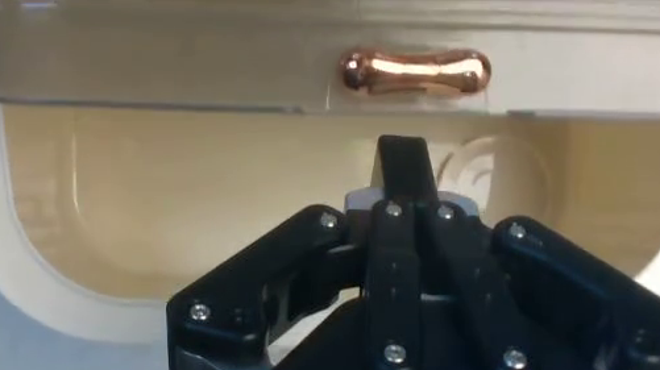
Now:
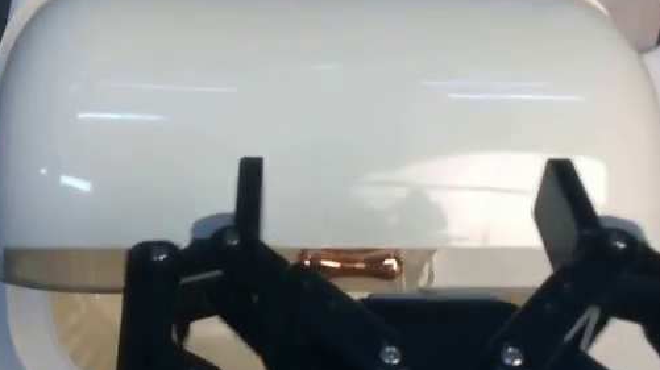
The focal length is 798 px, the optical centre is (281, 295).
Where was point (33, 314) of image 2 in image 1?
out of view
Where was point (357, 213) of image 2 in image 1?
out of view
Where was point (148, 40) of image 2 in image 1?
out of view
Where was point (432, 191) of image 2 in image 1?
out of view
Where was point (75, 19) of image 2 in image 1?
out of view
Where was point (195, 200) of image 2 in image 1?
out of view
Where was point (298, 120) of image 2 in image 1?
out of view
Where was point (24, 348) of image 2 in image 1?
out of view
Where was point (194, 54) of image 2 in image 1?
out of view
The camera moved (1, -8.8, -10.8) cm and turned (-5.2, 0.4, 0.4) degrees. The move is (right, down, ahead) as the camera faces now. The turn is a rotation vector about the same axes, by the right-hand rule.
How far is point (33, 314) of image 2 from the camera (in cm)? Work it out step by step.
Same point in image 1: out of view, so can't triangulate
Depth ~ 45.0 cm
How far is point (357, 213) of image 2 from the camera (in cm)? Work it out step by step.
Same point in image 1: out of view, so can't triangulate
Depth ~ 32.7 cm
